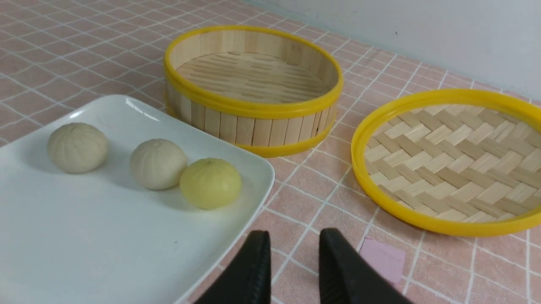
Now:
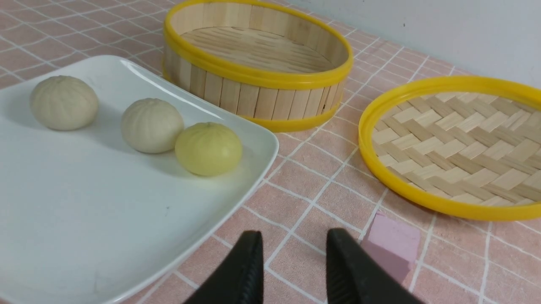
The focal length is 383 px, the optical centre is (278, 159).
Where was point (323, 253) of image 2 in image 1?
[317, 275]
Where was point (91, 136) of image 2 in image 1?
[103, 176]
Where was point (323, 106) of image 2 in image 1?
[317, 129]
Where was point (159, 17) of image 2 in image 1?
[159, 45]
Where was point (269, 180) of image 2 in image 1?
[267, 206]
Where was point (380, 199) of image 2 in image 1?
[372, 218]
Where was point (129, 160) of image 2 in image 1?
[140, 197]
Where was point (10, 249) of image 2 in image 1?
[40, 292]
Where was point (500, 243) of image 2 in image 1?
[486, 254]
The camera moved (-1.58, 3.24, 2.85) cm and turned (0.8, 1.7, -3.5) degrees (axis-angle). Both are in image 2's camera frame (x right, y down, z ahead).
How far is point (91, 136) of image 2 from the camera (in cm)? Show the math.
In image 1: (103, 176)
Lens distortion: small
With the camera's turn undone = (103, 176) rotated by (-0.8, -1.7, 3.5) degrees = (88, 170)
Shift in y = 170 - 136 = 34 px
Pixels from centre = 170 - 159 = 11 px
Depth = (focal length * move down - pixels from centre * move ahead) / shift = (383 * 3.24 - 11 * 2.85) / 34 = (1240.92 - 31.35) / 34 = 1209.57 / 34 = 35.6 cm
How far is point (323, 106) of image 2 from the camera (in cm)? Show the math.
In image 1: (317, 129)
Lens distortion: small
With the camera's turn undone = (317, 129) rotated by (-0.8, -1.7, 3.5) degrees = (307, 137)
Shift in y = 137 - 106 = 31 px
Pixels from centre = 137 - 159 = -22 px
Depth = (focal length * move down - pixels from centre * move ahead) / shift = (383 * 3.24 - (-22) * 2.85) / 31 = (1240.92 - (-62.7)) / 31 = 1303.62 / 31 = 42.1 cm
